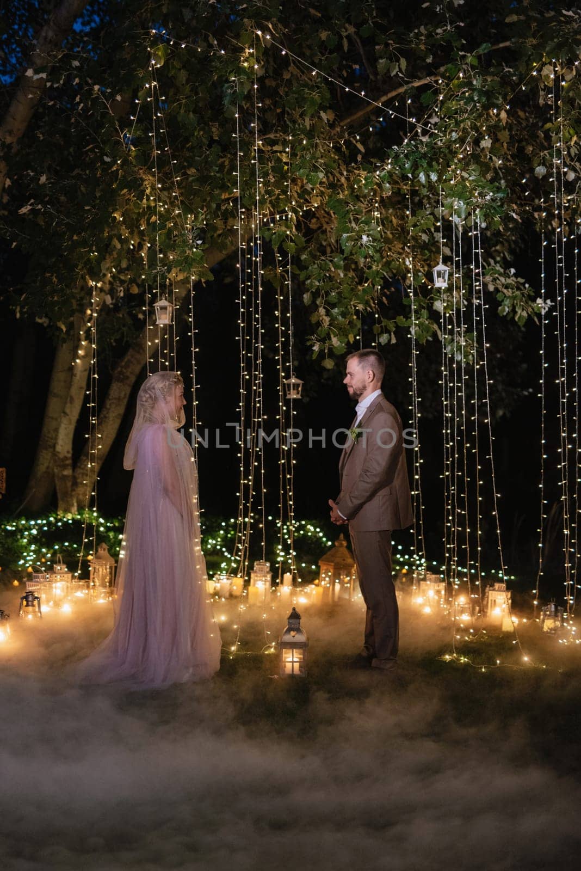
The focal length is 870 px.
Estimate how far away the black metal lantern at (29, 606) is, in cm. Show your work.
Edges: (30, 590), (30, 619)
True size ≈ 18.6 cm
Size in pixels = 619 - 590 = 29 px
Depth = focal length * true size / size in pixels = 870 * 18.6 / 29 = 558.0 cm
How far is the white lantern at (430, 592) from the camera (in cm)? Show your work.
Edges: (427, 572), (427, 613)
True size ≈ 29.6 cm
Size in pixels = 613 - 572 = 41 px
Depth = focal length * true size / size in pixels = 870 * 29.6 / 41 = 628.1 cm
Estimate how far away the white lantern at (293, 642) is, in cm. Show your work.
Edges: (293, 607), (293, 676)
True size ≈ 36.6 cm
Size in pixels = 676 - 607 = 69 px
Depth = focal length * true size / size in pixels = 870 * 36.6 / 69 = 461.5 cm
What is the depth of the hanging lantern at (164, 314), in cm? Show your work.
Edges: (162, 299), (162, 326)
True size ≈ 16.6 cm
Size in pixels = 326 - 299 = 27 px
Depth = focal length * true size / size in pixels = 870 * 16.6 / 27 = 534.9 cm
